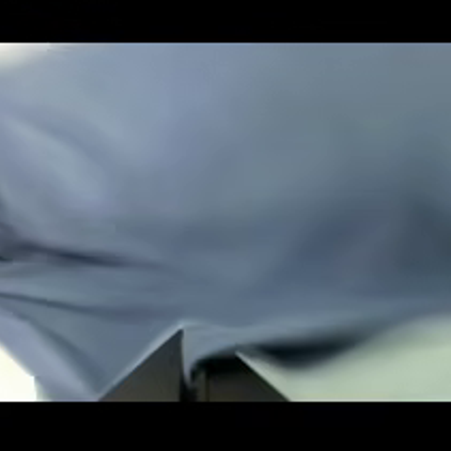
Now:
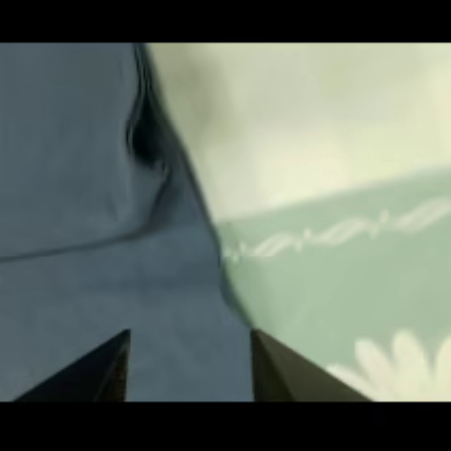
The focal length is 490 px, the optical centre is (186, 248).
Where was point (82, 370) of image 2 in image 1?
on the gripper
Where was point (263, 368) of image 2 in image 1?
on the gripper
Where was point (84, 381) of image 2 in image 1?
on the gripper
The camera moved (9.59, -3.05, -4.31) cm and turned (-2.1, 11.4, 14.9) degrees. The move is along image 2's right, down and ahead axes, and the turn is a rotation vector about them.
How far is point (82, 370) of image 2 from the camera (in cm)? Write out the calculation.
In image 1: it moves with the camera, so can't triangulate
Depth by eye ~ 14.9 cm
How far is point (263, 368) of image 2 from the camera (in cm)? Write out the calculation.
In image 1: it moves with the camera, so can't triangulate
Depth by eye ~ 17.5 cm
